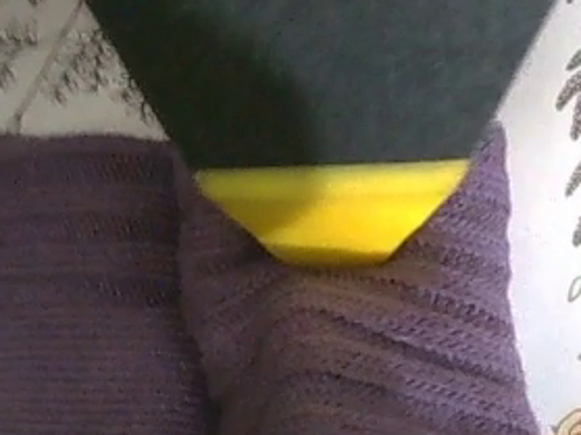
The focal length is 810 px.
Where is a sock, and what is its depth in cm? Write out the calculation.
Location: (375, 384)
Edge pixels: (220, 433), (526, 397)
Apparent size = √((526 − 220)² + (433 − 397)²) = 308 px
Real size ≈ 4.6 cm
Distance = focal length × real size / apparent size = 810 × 4.6 / 308 = 12.1 cm
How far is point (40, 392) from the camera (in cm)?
13.9
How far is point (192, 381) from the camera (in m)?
0.137
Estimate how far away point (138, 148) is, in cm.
15.5
